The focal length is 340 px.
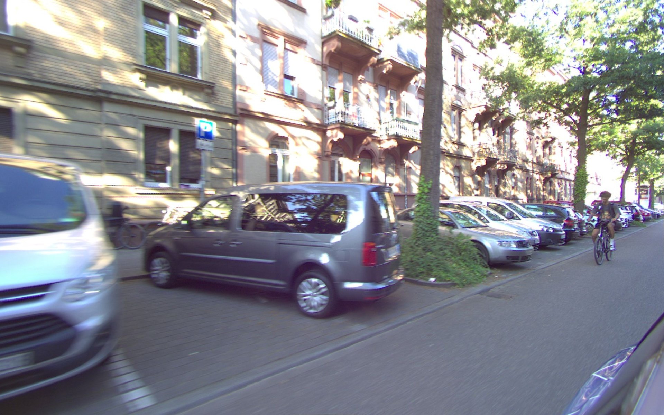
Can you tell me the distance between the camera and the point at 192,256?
5.58 metres

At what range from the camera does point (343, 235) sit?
447 centimetres

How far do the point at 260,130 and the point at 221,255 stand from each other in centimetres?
812

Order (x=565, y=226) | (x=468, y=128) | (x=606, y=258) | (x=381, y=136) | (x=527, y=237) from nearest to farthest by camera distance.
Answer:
(x=527, y=237)
(x=606, y=258)
(x=565, y=226)
(x=381, y=136)
(x=468, y=128)

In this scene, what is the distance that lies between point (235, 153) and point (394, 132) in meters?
8.91

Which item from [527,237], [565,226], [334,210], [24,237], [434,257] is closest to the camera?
[24,237]

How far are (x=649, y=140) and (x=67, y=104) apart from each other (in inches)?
1469

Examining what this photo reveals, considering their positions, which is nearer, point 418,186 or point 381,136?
point 418,186

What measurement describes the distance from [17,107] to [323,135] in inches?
390

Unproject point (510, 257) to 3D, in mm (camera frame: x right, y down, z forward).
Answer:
(4252, 1203, 7952)

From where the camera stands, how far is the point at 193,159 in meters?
11.2

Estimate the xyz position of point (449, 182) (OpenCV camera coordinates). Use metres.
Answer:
(7.89, -1.30, 22.16)

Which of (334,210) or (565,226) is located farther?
(565,226)

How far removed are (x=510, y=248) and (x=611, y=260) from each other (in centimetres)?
420

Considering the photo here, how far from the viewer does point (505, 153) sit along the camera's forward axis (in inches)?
1132

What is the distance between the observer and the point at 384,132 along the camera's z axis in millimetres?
17285

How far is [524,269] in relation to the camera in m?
8.23

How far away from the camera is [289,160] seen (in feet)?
46.4

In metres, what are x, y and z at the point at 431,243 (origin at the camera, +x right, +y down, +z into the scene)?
(2.25, 0.83, 7.40)

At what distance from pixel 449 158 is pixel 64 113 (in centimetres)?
1990

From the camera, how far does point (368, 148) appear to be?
17.2 meters

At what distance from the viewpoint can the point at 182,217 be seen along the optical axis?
5.86 m
